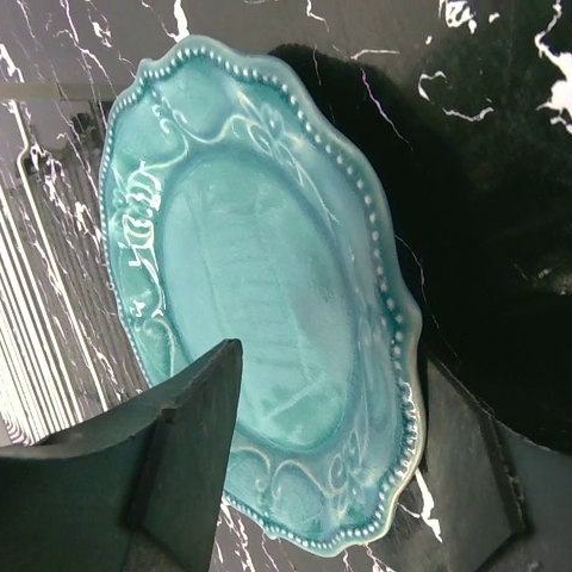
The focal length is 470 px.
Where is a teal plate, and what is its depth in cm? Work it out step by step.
Position in the image: (246, 215)
Opposite edges: (187, 38), (341, 549)
Apparent size = sqrt((341 - 187)^2 + (549 - 38)^2) = 534 px
Physical size ≈ 18.3 cm
Distance from the camera = focal length * physical size / apparent size = 470 * 18.3 / 534 = 16.1 cm
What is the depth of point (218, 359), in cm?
12.4
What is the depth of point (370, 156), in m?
0.144
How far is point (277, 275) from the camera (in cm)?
17.4
